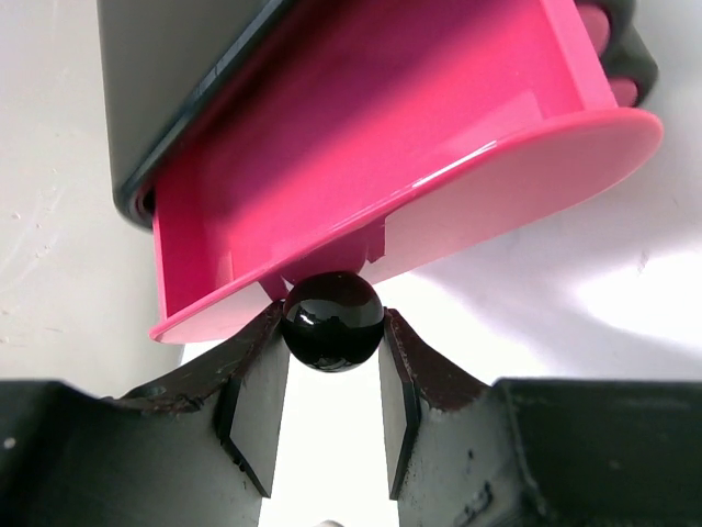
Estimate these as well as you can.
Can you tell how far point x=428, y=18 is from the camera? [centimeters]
The distance from the camera to point x=428, y=18 is 14.5 centimeters.
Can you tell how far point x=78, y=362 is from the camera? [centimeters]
The distance from the camera to point x=78, y=362 is 46.6 centimeters.
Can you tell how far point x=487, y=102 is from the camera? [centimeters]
The distance from the camera to point x=487, y=102 is 13.1 centimeters.
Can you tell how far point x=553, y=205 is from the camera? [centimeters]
The distance from the camera to point x=553, y=205 is 11.8 centimeters.
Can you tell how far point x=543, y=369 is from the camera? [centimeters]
The distance from the camera to point x=543, y=369 is 23.2 centimeters.
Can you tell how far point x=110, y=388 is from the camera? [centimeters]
The distance from the camera to point x=110, y=388 is 50.1 centimeters.
